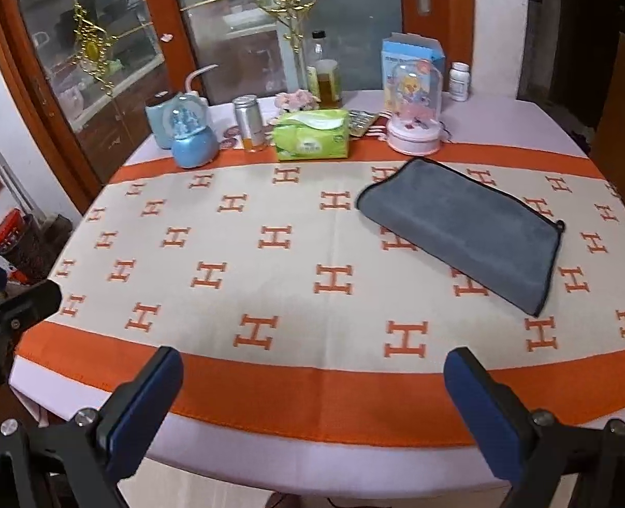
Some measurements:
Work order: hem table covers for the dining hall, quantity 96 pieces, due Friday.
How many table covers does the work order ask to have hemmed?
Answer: The work order asks for 96 pieces.
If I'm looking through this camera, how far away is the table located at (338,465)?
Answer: 25.6cm
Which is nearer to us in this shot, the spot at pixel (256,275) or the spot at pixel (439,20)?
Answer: the spot at pixel (256,275)
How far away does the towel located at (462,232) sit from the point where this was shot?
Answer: 39.7cm
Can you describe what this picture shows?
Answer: A table is covered with a patterned cloth bearing rows of letter H shapes, and a folded piece of fabric lies on its right side. Small items such as a can, a bottle, a tissue pack and a glass dome ornament stand along the far edge. Two gripper fingers reach in from the bottom corners, and glass-paned doors are behind the table.
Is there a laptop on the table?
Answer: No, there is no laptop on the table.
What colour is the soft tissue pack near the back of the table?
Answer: Bright green
